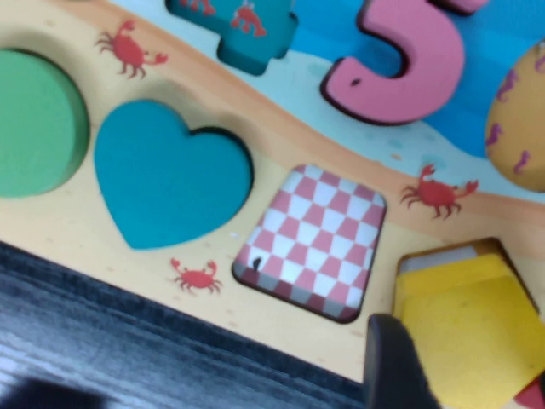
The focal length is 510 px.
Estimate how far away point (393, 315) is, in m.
0.106
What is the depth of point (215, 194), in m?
0.095
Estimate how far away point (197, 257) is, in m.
0.102
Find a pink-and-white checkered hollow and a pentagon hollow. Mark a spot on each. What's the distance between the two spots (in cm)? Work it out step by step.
Pink-and-white checkered hollow: pixel (314, 241), depth: about 10.4 cm
Pentagon hollow: pixel (443, 252), depth: about 10.0 cm
Offset in the image plane: about 2.4 cm
Depth offset = 10.4 - 10.0 = 0.4 cm
Distance = sqrt(offset in the image plane^2 + depth offset^2) = sqrt(2.4^2 + 0.4^2) = 2.4 cm
